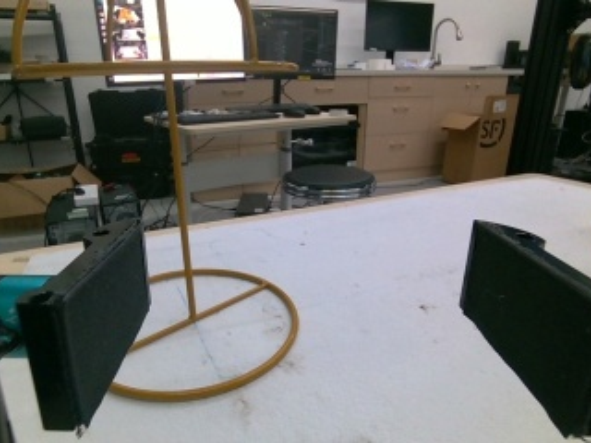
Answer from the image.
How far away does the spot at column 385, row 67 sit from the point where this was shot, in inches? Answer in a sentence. The spot at column 385, row 67 has a depth from the camera of 116.8in.
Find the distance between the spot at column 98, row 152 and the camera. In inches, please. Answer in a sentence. The spot at column 98, row 152 has a depth from the camera of 102.7in.
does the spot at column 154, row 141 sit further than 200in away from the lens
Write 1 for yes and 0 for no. 0
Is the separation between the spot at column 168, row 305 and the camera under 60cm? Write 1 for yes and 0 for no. 1
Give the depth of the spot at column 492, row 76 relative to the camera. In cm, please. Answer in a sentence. The distance from the camera to the spot at column 492, row 76 is 313.0cm.
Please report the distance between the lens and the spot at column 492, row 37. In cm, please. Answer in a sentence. Relative to the camera, the spot at column 492, row 37 sits at a depth of 343.9cm.
